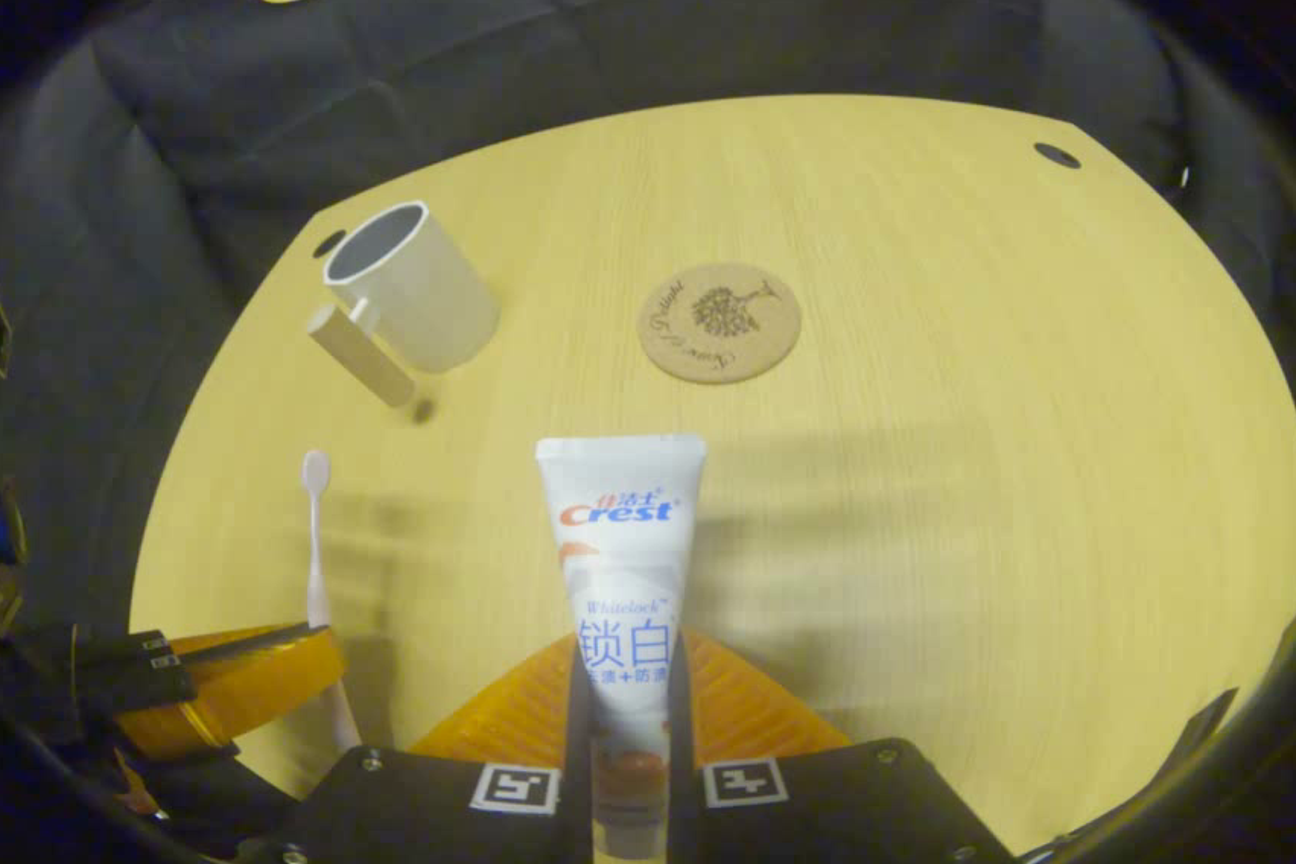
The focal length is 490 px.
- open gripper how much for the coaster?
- approximately 9.2 cm
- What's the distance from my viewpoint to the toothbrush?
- approximately 19.1 cm
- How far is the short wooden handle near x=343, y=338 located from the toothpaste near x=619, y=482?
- approximately 18.3 cm
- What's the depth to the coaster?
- approximately 26.8 cm
